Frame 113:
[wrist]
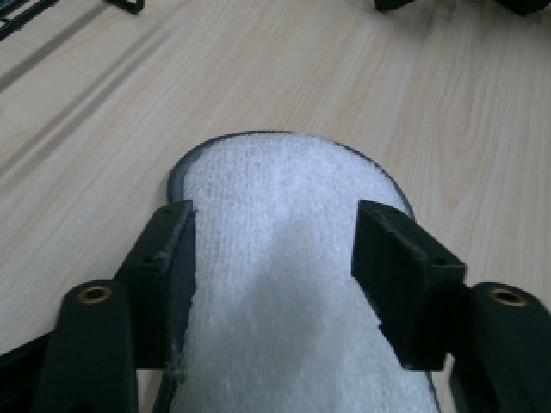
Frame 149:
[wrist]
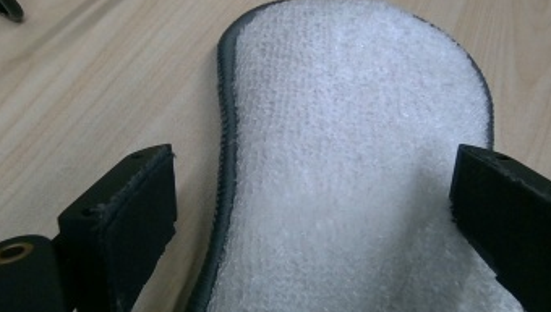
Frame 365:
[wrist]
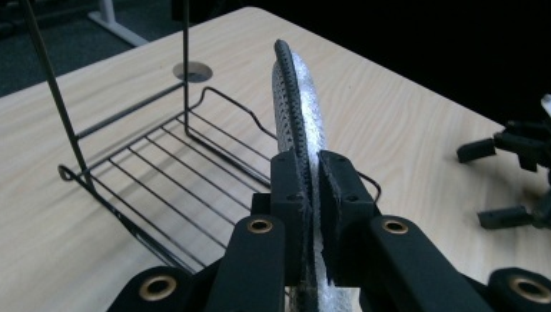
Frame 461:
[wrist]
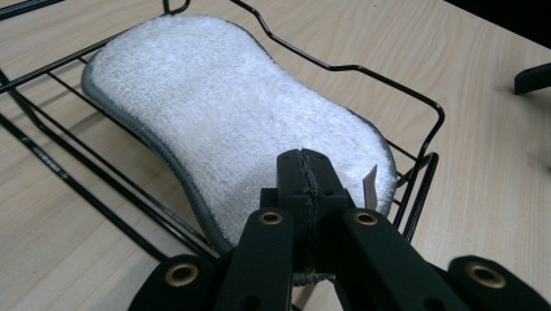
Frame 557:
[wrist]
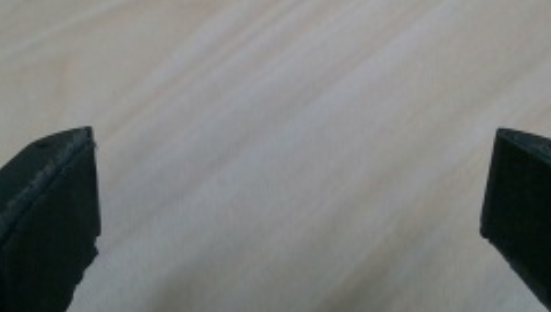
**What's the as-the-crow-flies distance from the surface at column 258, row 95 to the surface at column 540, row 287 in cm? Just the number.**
9.4

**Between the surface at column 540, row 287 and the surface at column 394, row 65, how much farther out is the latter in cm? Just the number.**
7.4

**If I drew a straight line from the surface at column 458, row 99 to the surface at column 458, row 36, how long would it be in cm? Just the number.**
2.6

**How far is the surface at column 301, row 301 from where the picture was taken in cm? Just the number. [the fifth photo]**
12.9

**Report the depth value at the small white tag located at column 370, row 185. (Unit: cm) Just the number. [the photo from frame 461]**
11.6

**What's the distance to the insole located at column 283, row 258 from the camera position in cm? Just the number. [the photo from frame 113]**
10.9

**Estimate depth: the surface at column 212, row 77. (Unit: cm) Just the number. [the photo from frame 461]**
14.6

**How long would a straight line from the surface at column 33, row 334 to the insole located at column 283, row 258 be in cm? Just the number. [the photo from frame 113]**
8.1

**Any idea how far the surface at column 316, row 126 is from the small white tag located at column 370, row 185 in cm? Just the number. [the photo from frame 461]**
3.9

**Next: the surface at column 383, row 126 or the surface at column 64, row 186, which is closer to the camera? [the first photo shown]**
surface at column 64, row 186

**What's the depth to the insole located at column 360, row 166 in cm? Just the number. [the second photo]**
10.5

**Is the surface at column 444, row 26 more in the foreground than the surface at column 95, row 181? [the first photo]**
no

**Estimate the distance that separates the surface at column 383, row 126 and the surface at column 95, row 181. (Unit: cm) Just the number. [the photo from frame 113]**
14.2

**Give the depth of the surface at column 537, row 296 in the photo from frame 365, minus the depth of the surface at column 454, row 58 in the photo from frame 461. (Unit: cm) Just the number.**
-25.1

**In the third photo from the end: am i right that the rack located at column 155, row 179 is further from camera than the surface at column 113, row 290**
yes

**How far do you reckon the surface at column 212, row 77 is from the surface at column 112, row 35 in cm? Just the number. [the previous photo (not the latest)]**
13.0

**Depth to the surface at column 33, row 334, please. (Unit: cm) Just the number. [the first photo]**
11.0

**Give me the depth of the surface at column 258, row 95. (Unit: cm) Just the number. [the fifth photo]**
15.6

